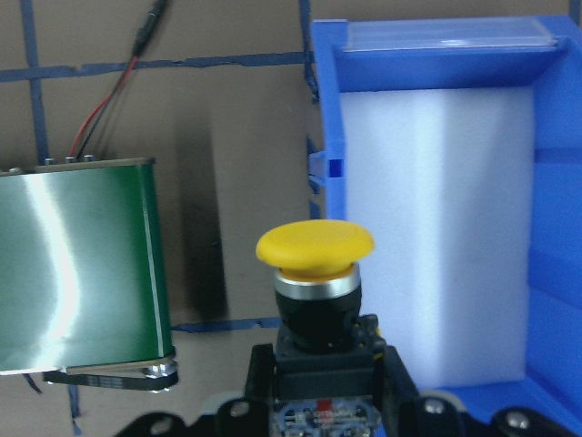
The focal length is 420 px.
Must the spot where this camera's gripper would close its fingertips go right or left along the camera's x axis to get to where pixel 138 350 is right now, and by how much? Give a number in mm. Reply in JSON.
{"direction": "left", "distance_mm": 130}

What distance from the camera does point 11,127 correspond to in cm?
37.0

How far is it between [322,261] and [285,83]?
265 mm

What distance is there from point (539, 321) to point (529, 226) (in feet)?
0.277

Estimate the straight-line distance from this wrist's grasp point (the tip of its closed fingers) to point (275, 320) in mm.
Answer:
244

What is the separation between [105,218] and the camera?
31.4cm

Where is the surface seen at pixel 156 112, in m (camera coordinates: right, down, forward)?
(-0.119, -0.093, 0.371)

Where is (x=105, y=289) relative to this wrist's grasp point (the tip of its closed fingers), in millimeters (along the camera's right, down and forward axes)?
(-154, -3, 161)

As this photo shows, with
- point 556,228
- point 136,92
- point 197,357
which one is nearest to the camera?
point 556,228

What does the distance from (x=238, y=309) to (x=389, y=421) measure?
0.280 metres

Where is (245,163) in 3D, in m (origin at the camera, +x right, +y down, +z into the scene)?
(-0.042, -0.049, 0.379)

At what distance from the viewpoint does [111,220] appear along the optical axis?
1.033 ft

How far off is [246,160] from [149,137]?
3.46 inches

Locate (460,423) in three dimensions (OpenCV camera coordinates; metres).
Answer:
(0.042, 0.051, 0.105)

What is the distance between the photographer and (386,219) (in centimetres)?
36.8

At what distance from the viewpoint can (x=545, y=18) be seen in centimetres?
32.5

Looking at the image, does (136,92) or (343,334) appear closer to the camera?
(343,334)

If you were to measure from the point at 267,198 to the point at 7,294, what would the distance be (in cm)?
21.8

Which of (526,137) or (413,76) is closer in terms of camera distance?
(413,76)

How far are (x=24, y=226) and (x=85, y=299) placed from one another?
0.230ft

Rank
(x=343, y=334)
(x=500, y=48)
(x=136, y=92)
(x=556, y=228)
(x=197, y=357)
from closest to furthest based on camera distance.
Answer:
(x=343, y=334)
(x=500, y=48)
(x=556, y=228)
(x=136, y=92)
(x=197, y=357)

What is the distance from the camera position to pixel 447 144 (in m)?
0.358

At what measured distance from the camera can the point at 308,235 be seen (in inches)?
6.11

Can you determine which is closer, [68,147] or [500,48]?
[500,48]

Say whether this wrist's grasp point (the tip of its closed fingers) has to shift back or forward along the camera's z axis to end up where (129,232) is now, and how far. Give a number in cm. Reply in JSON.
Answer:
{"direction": "forward", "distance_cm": 15.7}

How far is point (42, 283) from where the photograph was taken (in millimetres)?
320

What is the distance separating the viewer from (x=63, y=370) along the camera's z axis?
0.341 metres
